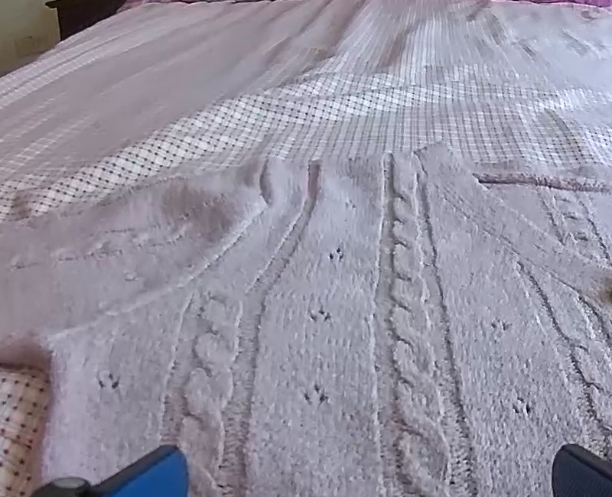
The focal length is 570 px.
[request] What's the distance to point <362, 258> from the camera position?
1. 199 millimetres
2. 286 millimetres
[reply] 2. 286 millimetres
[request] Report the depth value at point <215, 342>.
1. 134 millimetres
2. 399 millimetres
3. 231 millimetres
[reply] 3. 231 millimetres
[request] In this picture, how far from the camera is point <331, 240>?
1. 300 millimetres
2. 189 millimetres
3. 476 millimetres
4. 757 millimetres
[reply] 1. 300 millimetres
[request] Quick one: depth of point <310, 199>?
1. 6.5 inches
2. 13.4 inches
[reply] 2. 13.4 inches
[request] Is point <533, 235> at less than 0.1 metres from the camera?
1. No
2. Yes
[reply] 1. No
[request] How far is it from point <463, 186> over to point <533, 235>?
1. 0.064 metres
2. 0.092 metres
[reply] 1. 0.064 metres
